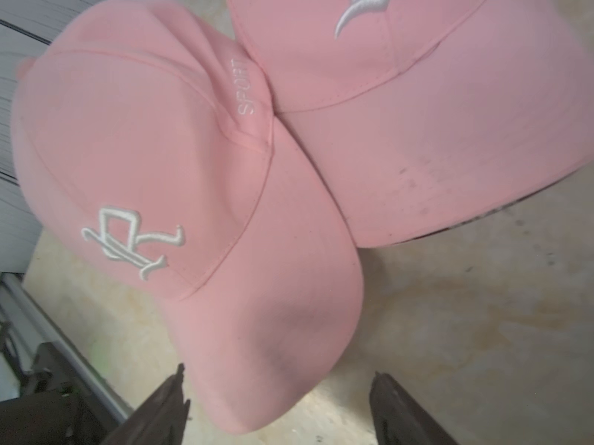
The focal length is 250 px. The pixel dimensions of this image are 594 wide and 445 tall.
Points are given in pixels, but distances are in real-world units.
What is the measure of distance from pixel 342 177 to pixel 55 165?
0.481 feet

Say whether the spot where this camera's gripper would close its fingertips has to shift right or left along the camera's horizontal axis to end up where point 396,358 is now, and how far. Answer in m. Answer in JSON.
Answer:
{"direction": "right", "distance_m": 0.059}

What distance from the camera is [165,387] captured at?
0.257 ft

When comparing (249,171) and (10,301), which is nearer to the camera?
(249,171)

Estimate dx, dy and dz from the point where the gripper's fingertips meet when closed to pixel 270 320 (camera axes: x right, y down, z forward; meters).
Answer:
(-0.007, -0.011, 0.027)

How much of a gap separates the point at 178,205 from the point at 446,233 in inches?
5.63

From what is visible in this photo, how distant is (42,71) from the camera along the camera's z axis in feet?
0.373

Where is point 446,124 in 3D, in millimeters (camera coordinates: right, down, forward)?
(77, -47, 139)

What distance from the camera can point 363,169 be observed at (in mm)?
152

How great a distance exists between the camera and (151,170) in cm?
11.7

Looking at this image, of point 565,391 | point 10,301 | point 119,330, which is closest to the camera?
point 565,391

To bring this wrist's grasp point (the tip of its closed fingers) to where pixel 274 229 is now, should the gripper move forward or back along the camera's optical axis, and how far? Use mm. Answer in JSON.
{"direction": "forward", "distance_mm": 41}

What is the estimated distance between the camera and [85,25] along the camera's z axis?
122mm

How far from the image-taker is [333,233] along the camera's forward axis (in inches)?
5.17

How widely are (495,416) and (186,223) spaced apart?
6.58 inches

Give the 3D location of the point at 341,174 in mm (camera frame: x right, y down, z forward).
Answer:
(27, -27, 157)

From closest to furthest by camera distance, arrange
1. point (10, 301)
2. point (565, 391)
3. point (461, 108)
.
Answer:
1. point (565, 391)
2. point (461, 108)
3. point (10, 301)

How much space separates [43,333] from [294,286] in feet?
1.204

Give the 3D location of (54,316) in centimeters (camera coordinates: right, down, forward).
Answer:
(-30.6, 11.0, 28.7)

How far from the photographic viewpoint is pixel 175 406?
7.9cm

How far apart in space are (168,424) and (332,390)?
0.099 metres

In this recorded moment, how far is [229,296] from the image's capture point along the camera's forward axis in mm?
122

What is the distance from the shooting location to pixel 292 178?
0.467 ft

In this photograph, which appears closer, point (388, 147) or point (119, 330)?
point (388, 147)

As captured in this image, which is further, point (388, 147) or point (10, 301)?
point (10, 301)

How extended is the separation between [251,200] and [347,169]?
0.063m

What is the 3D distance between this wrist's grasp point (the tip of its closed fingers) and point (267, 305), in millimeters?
35
